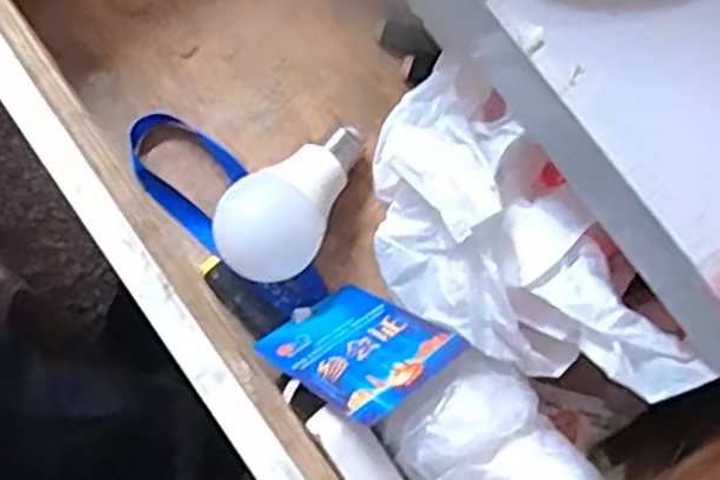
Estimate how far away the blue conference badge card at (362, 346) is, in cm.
41.5
